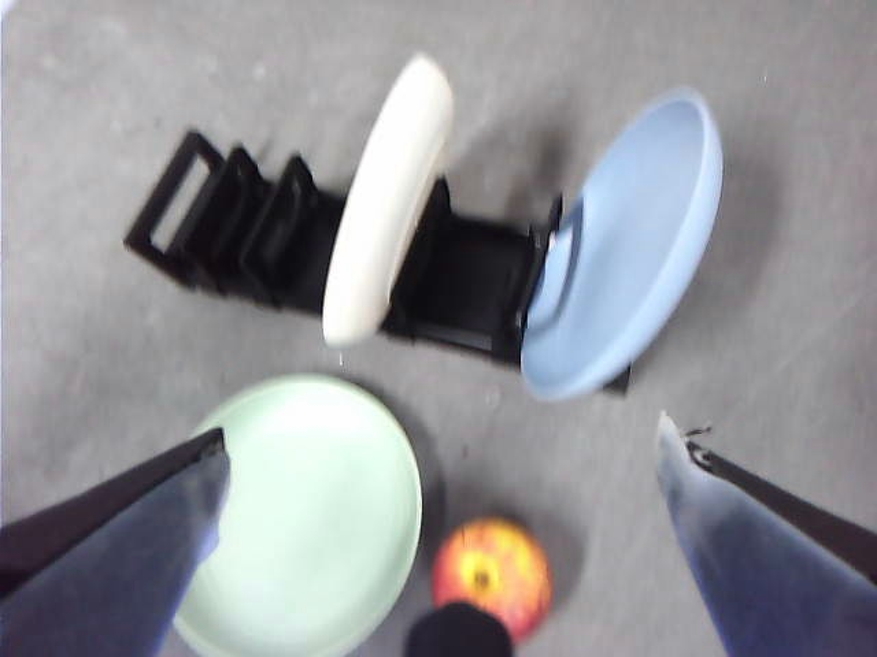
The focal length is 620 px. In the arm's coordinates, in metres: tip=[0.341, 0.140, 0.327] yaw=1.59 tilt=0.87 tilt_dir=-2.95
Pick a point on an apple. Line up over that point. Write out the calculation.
Apple: at (491, 567)
Spot straight below the gripper: (530, 573)
Offset right in the picture ≈ -0.022 m
Offset up in the picture ≈ 0.003 m
Picture right, in the arm's axes = (cos(yaw), sin(yaw)) = (cos(1.59), sin(1.59)) = (-0.019, 1.000)
Picture up, in the arm's axes = (-sin(yaw), cos(yaw)) = (-1.000, -0.019)
Move = offset right × picture right + offset up × picture up = -0.022 × (-0.019, 1.000) + 0.003 × (-1.000, -0.019) = (-0.003, -0.022) m
New position = tip + move = (0.341, 0.140) + (-0.003, -0.022) = (0.338, 0.118) m
Length of the move = √((-0.003)² + (-0.022)²) = 0.022 m
Already lined up (within 0.02 m)? 0.022 ≥ 0.02, so no
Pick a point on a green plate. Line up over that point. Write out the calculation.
Green plate: at (306, 571)
Spot straight below the gripper: (530, 573)
Offset right in the picture ≈ -0.161 m
Offset up in the picture ≈ 0.009 m
Picture right, in the arm's axes = (cos(yaw), sin(yaw)) = (cos(1.59), sin(1.59)) = (-0.019, 1.000)
Picture up, in the arm's axes = (-sin(yaw), cos(yaw)) = (-1.000, -0.019)
Move = offset right × picture right + offset up × picture up = -0.161 × (-0.019, 1.000) + 0.009 × (-1.000, -0.019) = (-0.006, -0.161) m
New position = tip + move = (0.341, 0.140) + (-0.006, -0.161) = (0.335, -0.021) m
Length of the move = √((-0.006)² + (-0.161)²) = 0.161 m
Already lined up (within 0.02 m)? 0.161 ≥ 0.02, so no
